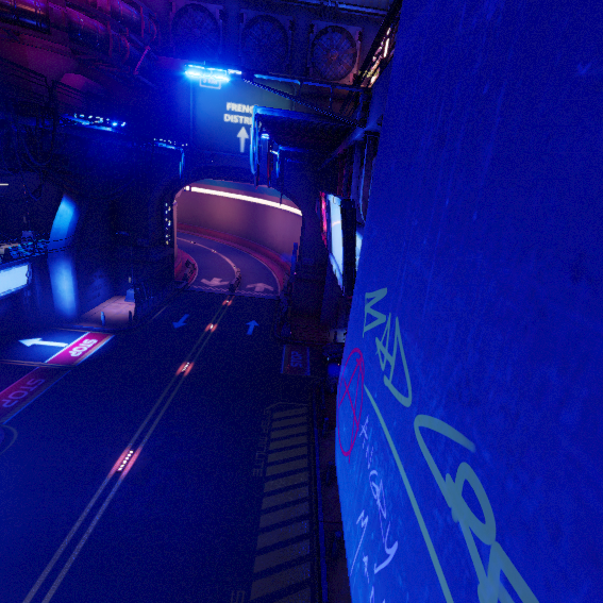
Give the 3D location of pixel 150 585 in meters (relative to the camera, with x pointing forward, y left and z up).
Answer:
(9.86, 4.37, -8.25)

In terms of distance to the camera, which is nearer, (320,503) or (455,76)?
(455,76)

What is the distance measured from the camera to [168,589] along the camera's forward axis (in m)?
9.81

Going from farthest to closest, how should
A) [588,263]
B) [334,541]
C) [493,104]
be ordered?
[334,541], [493,104], [588,263]

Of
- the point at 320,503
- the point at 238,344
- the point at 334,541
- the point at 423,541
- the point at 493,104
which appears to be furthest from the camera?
the point at 238,344

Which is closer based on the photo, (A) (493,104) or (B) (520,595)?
(B) (520,595)

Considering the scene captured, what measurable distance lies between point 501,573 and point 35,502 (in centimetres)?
1574

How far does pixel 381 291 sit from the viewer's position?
352 cm

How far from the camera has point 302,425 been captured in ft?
56.1

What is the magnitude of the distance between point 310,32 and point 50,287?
1092 inches

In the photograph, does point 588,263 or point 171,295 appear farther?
point 171,295

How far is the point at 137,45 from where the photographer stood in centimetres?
2295

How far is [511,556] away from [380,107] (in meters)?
5.46

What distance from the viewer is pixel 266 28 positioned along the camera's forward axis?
26.9 meters

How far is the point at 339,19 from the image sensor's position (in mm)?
27068

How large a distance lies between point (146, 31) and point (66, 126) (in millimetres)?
13917

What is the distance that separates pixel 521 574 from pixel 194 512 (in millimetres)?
13582

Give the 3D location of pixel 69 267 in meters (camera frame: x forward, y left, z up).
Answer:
(23.77, 15.85, 2.30)

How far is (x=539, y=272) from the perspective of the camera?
127cm

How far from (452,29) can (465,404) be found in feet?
8.34

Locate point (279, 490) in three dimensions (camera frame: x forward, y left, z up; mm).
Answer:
(13343, 863, -7484)

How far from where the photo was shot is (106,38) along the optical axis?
63.8ft

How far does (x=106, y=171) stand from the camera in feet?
71.9
